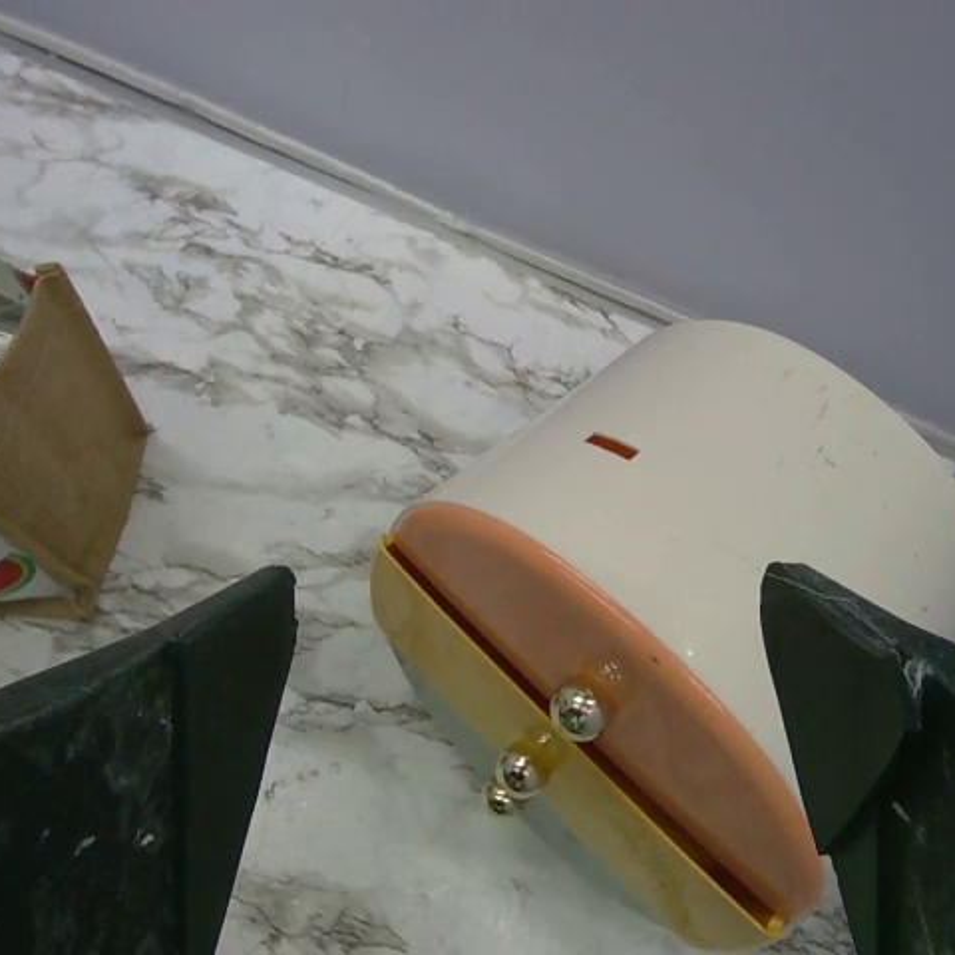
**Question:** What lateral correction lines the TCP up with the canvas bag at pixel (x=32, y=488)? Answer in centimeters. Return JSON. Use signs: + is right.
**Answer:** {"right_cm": -26.0}

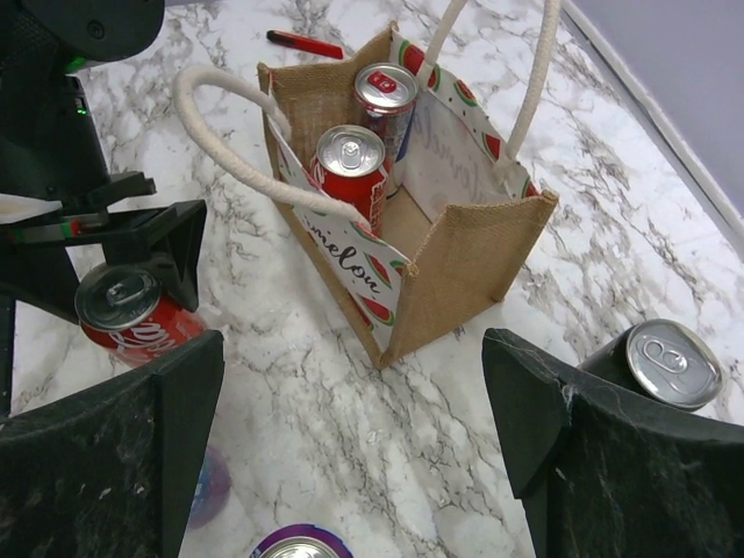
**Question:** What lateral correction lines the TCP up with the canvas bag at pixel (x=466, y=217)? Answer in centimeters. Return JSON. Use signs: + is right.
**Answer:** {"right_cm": 7.0}

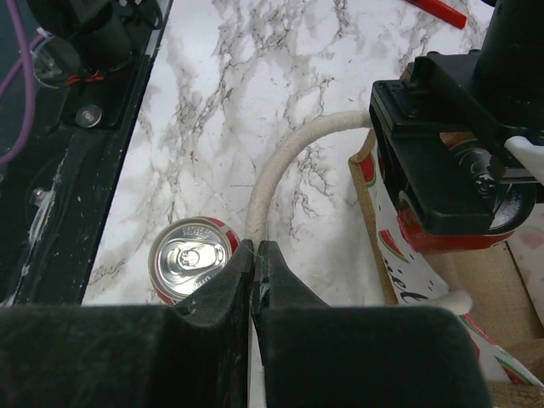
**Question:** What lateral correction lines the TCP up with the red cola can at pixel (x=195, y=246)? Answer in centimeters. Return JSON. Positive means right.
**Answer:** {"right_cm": -4.2}

